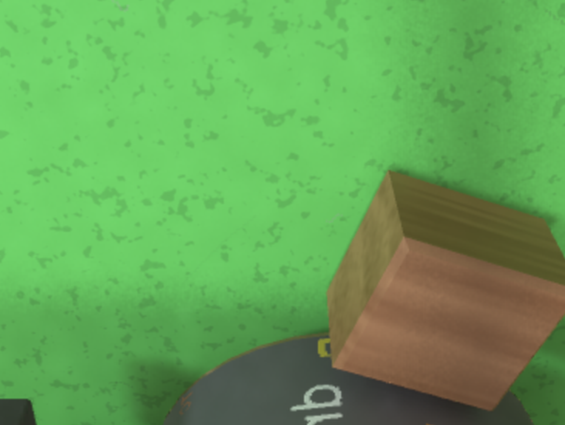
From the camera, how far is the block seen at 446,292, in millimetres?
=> Approximately 115 millimetres.
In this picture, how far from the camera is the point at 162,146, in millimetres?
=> Approximately 126 millimetres.
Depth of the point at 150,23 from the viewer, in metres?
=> Approximately 0.114 metres.
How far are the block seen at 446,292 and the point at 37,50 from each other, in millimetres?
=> Approximately 76 millimetres.
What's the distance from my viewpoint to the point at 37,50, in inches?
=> Approximately 4.6 inches.
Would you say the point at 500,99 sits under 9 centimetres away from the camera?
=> No.
